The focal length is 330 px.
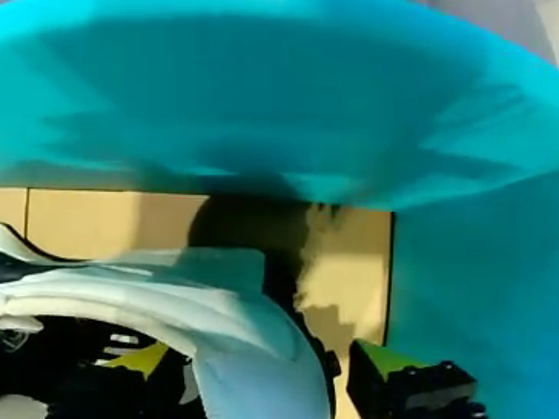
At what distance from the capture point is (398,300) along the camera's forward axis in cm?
16.0

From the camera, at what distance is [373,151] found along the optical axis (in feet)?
0.267

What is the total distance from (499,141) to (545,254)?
0.127 feet

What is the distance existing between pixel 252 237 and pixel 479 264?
4.23 inches

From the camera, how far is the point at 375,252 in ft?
0.562

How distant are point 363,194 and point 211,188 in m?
0.067

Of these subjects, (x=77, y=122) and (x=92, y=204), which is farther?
(x=92, y=204)

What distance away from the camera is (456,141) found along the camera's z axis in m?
0.067

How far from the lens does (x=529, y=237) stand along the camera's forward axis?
3.03 inches

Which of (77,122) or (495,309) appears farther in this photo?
(495,309)

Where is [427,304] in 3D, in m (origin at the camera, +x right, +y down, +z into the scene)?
(0.068, 0.043, 0.133)

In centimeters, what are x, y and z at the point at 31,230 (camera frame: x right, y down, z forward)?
(-14.3, 1.1, 14.8)

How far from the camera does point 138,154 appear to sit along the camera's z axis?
0.092m

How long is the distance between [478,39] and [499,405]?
10.7 centimetres

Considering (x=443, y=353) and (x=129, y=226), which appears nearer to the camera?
(x=443, y=353)

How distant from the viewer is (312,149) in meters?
0.084

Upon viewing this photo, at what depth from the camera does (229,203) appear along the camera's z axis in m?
0.164
